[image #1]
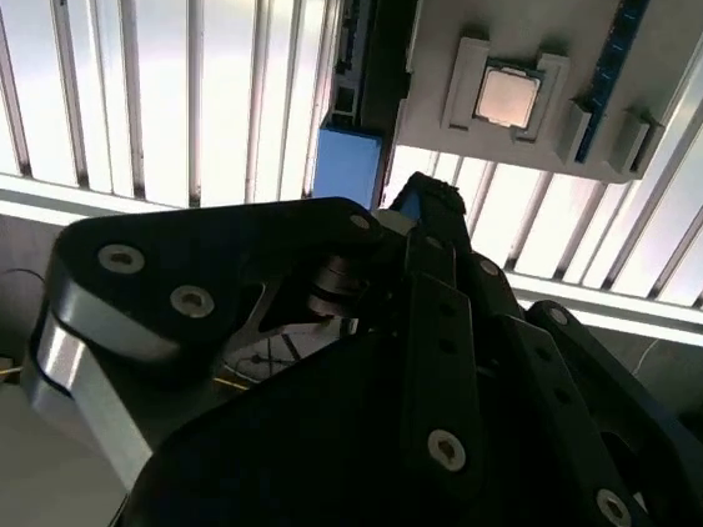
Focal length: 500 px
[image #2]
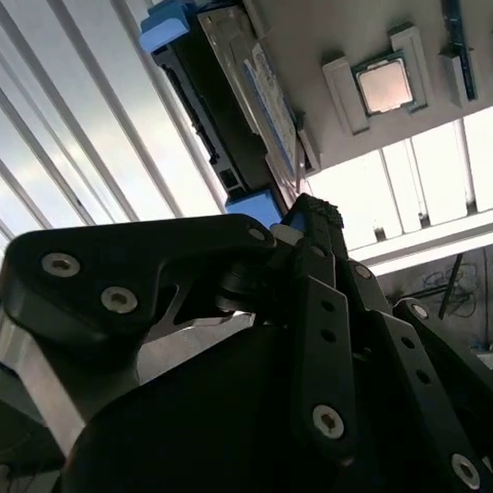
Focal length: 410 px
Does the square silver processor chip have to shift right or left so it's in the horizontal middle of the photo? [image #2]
Left.
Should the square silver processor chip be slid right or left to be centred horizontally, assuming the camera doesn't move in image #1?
Left.
